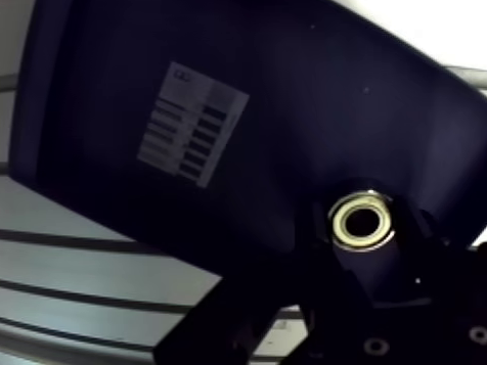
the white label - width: 36 millimetres
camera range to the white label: 164 millimetres
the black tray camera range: 158 millimetres
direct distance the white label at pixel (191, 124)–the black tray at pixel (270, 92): 37 millimetres
